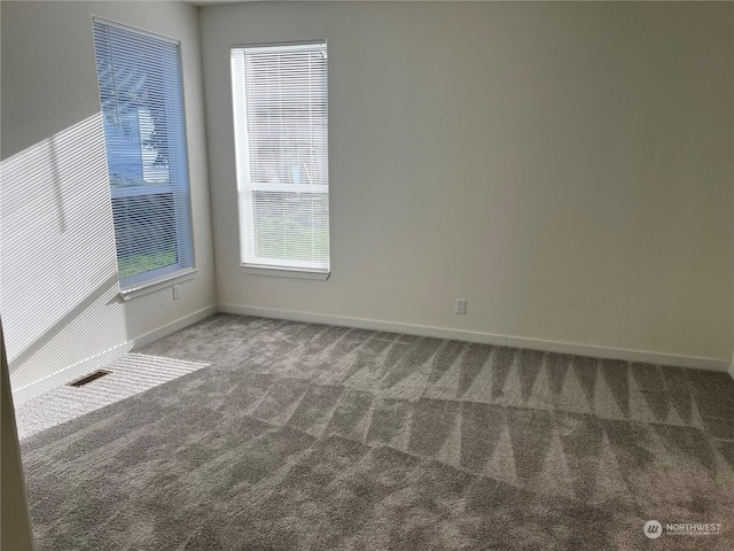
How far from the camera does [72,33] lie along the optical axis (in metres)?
3.20

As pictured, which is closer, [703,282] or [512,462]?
[512,462]

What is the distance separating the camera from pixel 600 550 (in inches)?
77.8

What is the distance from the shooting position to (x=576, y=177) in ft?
11.9

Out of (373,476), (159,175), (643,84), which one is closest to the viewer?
(373,476)

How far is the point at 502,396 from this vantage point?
10.6ft

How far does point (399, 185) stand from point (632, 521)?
2714mm

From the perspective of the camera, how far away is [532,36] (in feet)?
11.6

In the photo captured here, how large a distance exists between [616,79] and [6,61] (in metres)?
3.65

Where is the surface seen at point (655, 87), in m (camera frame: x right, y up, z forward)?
(1.86, 1.21, 3.36)

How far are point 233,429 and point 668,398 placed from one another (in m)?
2.60

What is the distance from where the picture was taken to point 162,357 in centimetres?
382

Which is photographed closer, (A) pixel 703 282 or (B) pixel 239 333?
(A) pixel 703 282

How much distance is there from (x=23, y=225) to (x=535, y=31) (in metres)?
3.44

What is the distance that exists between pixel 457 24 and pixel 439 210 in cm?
132

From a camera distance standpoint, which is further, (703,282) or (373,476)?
(703,282)

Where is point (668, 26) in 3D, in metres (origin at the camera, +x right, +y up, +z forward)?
(1.89, 1.56, 3.27)

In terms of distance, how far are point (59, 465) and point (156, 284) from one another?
5.93 ft

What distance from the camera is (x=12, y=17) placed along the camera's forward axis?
2.84 metres

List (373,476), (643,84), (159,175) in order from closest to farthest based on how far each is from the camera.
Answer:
1. (373,476)
2. (643,84)
3. (159,175)

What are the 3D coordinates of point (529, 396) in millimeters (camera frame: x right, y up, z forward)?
(1005, -749, 3227)

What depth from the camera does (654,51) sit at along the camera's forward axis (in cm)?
332

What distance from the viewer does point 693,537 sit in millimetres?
2061
